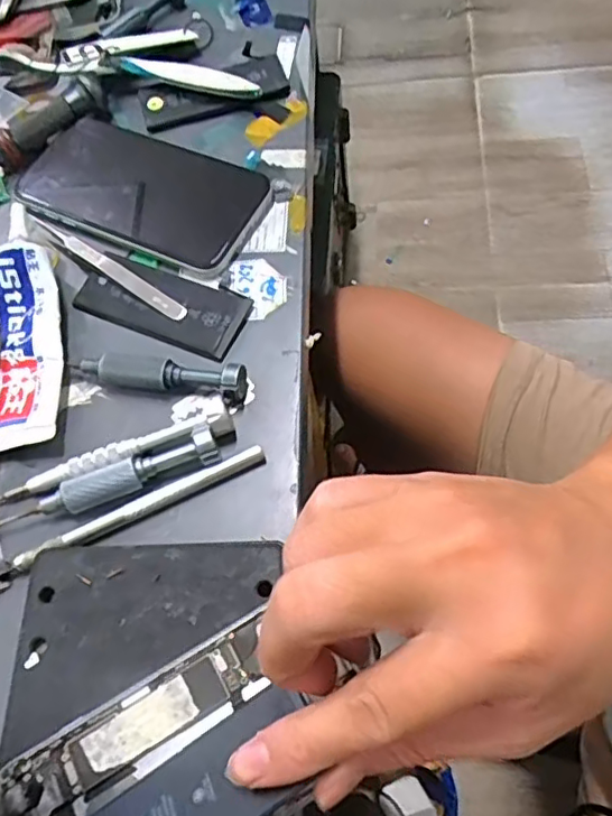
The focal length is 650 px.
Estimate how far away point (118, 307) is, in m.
0.343
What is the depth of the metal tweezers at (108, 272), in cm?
36.0
